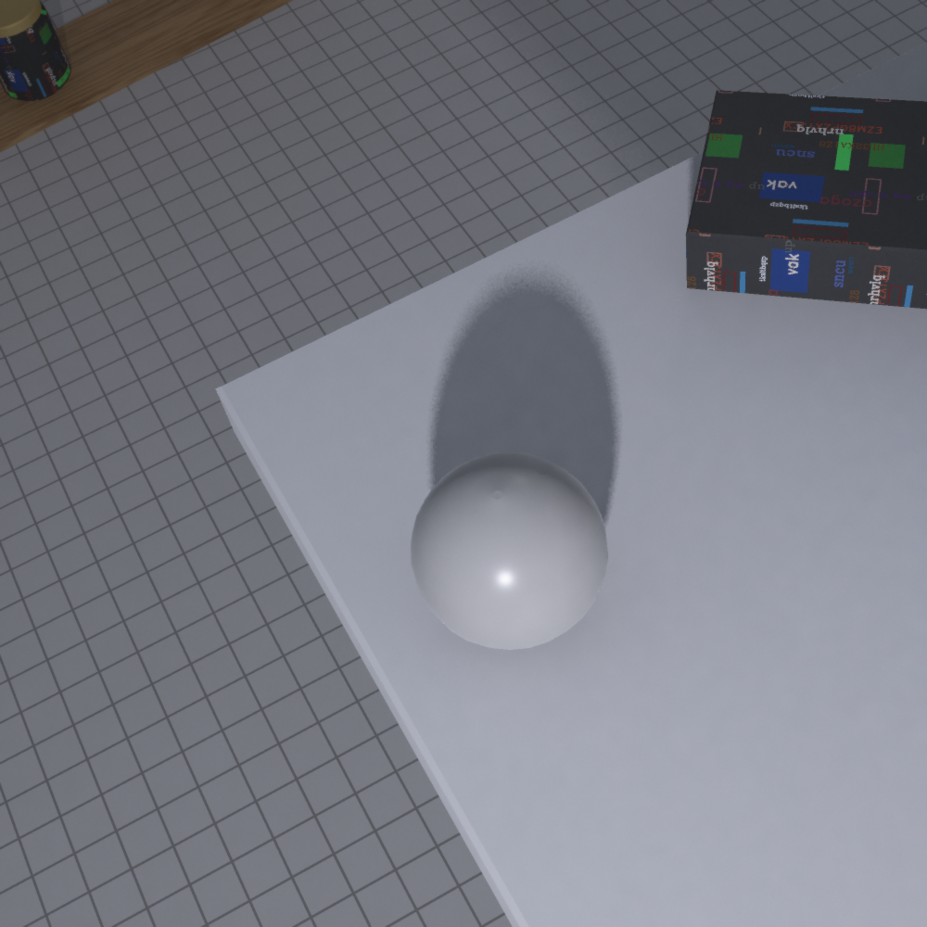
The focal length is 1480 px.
The ball has a width of 55 millimetres.
